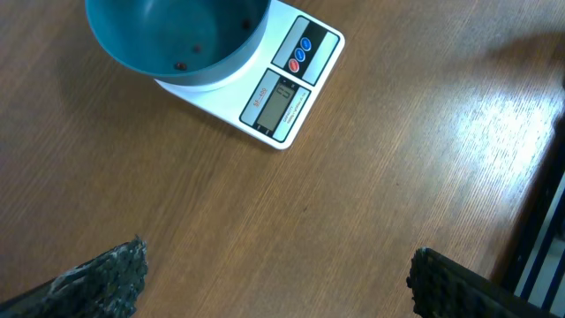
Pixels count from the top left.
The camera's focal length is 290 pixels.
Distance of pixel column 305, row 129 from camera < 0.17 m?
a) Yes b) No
b

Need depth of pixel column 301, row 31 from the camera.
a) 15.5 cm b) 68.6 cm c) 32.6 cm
c

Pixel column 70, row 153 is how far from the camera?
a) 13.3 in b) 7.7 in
a

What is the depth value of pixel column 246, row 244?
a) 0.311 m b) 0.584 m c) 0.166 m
a

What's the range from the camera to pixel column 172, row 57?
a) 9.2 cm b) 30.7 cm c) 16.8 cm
b

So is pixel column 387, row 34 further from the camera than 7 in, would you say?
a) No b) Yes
b

